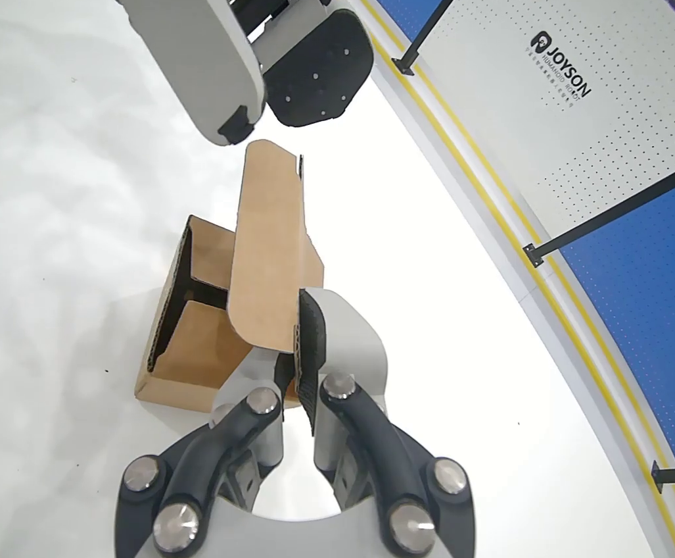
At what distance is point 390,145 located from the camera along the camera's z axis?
45.6cm

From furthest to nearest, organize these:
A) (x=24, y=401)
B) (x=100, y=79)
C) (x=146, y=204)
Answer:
(x=100, y=79) → (x=146, y=204) → (x=24, y=401)

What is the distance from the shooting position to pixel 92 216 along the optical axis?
0.217 metres

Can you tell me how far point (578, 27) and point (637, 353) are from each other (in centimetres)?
166.8

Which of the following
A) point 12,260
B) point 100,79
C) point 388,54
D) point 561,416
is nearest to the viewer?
point 12,260

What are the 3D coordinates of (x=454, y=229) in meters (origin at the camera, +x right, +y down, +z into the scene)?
(0.154, -0.060, 0.448)

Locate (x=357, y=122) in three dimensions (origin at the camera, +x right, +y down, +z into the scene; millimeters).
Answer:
(24, -204, 440)

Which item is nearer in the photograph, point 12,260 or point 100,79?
point 12,260

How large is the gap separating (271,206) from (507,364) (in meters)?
0.379

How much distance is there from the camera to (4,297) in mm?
170

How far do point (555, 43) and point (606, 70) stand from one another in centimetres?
27.1

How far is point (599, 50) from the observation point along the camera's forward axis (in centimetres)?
149.4

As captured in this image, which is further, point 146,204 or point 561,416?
point 561,416

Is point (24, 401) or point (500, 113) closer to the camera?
point (24, 401)

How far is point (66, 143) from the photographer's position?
0.753 ft

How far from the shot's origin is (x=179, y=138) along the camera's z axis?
0.935 feet

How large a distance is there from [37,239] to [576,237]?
215.1 cm

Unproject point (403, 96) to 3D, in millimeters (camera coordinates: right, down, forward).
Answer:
(387, -1071, 1977)

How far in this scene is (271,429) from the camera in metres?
0.077

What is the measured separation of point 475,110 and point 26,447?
228.7 centimetres

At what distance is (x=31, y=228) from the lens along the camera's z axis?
19.3 centimetres

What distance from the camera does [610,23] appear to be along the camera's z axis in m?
1.434

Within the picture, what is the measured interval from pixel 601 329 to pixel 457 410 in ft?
6.746
